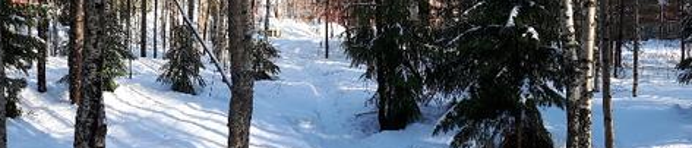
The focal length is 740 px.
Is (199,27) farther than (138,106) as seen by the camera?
Yes

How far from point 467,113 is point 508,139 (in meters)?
0.74

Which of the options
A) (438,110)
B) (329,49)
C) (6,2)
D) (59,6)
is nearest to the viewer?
(6,2)

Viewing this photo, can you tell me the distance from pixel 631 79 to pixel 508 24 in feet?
47.8

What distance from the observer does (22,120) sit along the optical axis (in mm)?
12844

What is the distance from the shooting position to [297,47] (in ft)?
128

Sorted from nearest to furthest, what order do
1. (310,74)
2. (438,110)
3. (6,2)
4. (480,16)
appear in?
(480,16) < (6,2) < (438,110) < (310,74)

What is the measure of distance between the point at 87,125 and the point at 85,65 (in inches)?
18.8

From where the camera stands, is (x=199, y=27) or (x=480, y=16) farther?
(x=199, y=27)

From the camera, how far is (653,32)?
1528 inches

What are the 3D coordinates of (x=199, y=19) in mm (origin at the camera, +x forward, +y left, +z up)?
(28520, 5168, 1997)

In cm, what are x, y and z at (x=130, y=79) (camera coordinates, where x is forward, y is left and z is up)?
(1989, 522, -14)

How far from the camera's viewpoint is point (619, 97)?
17454 millimetres

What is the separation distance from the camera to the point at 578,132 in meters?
9.68

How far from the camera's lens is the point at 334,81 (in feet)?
76.7

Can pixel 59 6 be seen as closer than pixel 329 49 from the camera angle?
Yes

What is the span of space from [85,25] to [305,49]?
32345mm

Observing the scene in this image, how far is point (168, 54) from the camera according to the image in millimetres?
19184

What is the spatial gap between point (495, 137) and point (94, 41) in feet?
21.6

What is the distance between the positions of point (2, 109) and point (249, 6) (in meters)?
2.46

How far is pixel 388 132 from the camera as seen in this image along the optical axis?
45.8 ft

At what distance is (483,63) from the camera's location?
10.8 meters

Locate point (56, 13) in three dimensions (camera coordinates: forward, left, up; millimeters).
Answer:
(17740, 6197, 1334)
